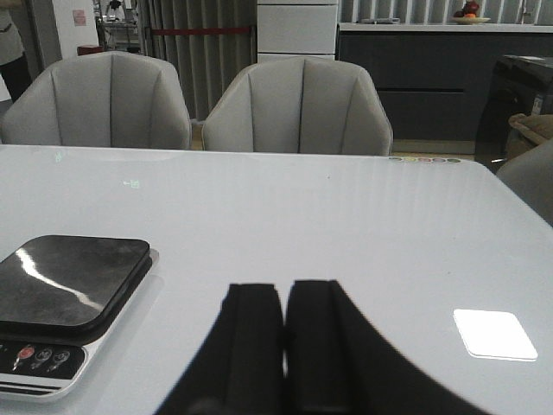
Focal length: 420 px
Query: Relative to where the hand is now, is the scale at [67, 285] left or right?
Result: left
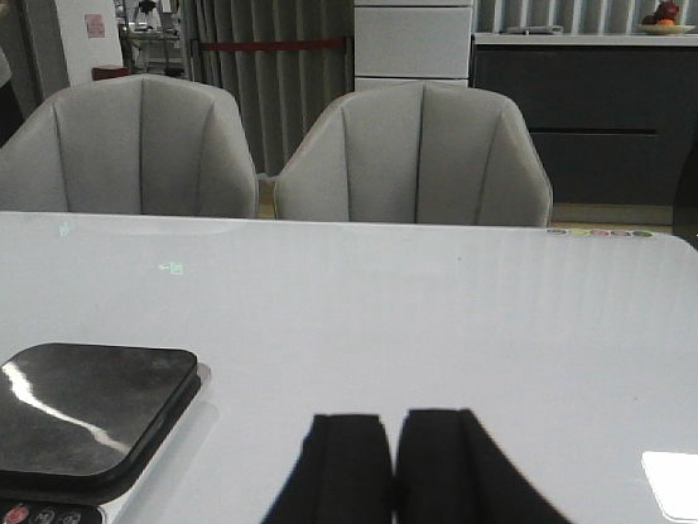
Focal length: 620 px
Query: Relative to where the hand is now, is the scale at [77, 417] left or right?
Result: left
